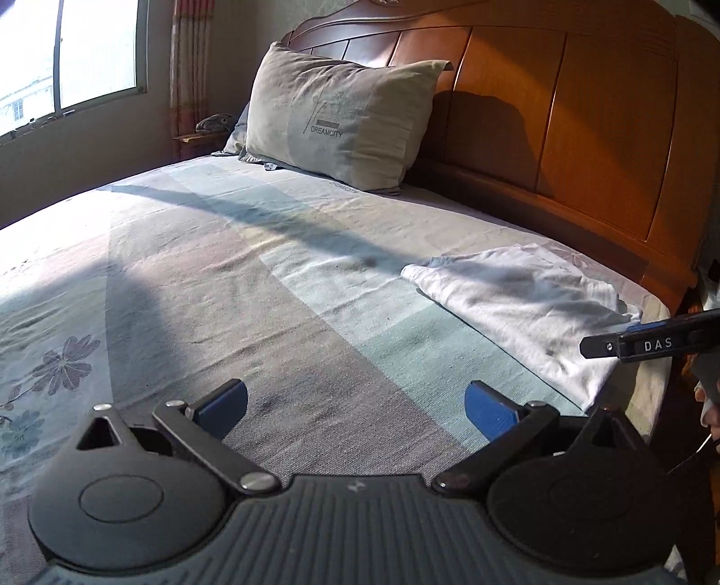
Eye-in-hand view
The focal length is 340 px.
Q1. What distance separates the spot at (528, 423) from the camera?
A1. About 0.082 m

Q2. Which is at a greater distance from the camera, the spot at (314, 355) or the spot at (594, 97)?
A2. The spot at (594, 97)

Q3. Can you estimate how far the spot at (528, 423) is from the spot at (107, 195)?
A3. About 1.297 m

Q4. Measure the spot at (100, 321) to the spot at (597, 155), straight line.
A4. About 0.865 m

Q5. What's the depth of the spot at (128, 356) in this frame?
A5. About 0.306 m

Q6. Okay, the spot at (100, 321) versus the spot at (107, 195): which one's closer to the camera?
A6. The spot at (100, 321)

Q7. What is the true 3D distance from the spot at (594, 97) to the spot at (314, 355)?
A7. About 0.686 m

Q8. Is the spot at (597, 155) less than 0.4 m out from the lens?
A8. Nope

